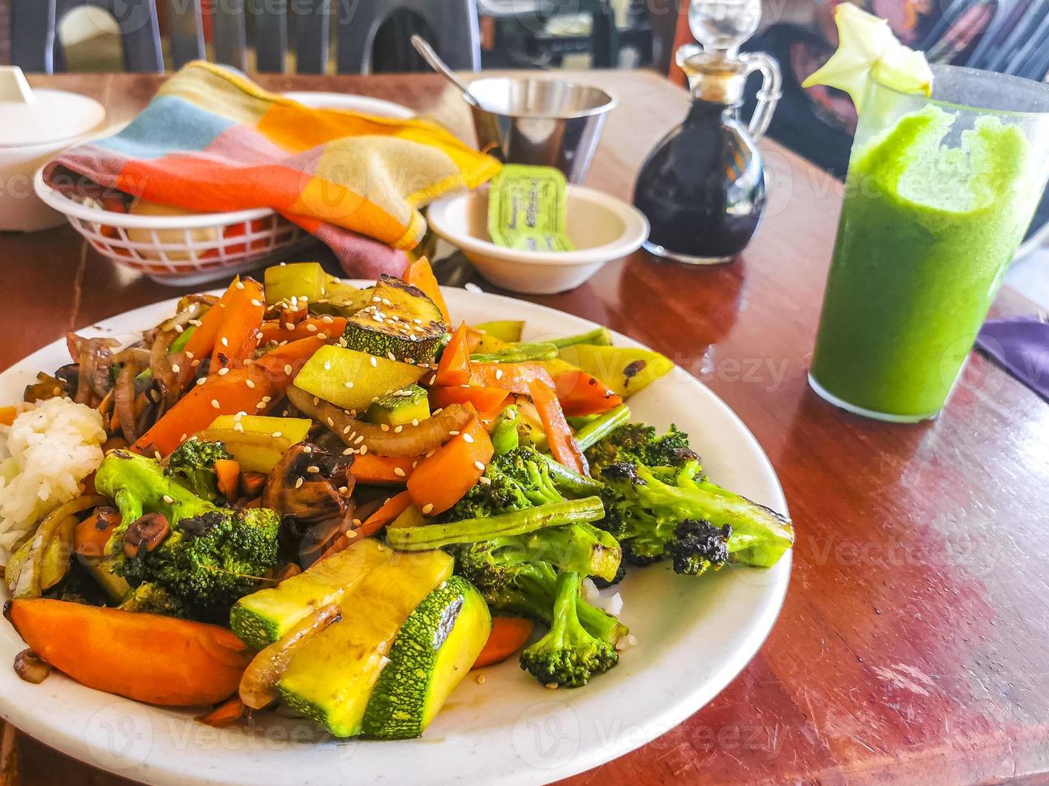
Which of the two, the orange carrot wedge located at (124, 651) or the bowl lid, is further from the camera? Comparing how far the orange carrot wedge located at (124, 651) and the bowl lid are from the camera, the farther is the bowl lid.
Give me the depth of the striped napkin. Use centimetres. From the lens, the striped napkin is about 57.1 centimetres away.
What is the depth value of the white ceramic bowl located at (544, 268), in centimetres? The picture puts the white ceramic bowl located at (544, 268) at a depth of 56.1 centimetres.
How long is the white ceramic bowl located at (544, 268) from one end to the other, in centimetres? The overall length of the white ceramic bowl located at (544, 268) works out to 10.7 centimetres.
